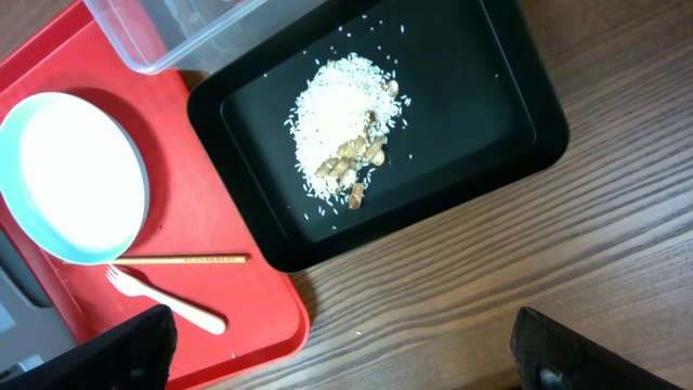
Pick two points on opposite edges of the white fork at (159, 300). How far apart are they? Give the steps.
Real size ~ 15.6 cm
Edges: (106, 274), (223, 331)
Apparent size = sqrt((223 - 106)**2 + (331 - 274)**2) = 130 px
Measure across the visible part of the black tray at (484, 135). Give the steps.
Real size ~ 26.9 cm
Edges: (220, 175), (532, 44)
Apparent size = sqrt((532 - 220)**2 + (175 - 44)**2) = 338 px
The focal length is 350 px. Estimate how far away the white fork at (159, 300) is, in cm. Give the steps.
Distance from the camera = focal length * real size / apparent size = 350 * 15.6 / 130 = 42.0 cm
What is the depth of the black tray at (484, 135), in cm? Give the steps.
Distance from the camera = focal length * real size / apparent size = 350 * 26.9 / 338 = 27.9 cm
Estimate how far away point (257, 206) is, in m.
0.337
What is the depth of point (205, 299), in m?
0.392
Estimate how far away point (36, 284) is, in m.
0.420
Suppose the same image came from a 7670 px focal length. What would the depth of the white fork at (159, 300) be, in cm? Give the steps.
Distance from the camera = focal length * real size / apparent size = 7670 * 15.6 / 130 = 920.4 cm
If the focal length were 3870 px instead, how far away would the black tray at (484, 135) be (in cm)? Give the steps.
Distance from the camera = focal length * real size / apparent size = 3870 * 26.9 / 338 = 308.0 cm
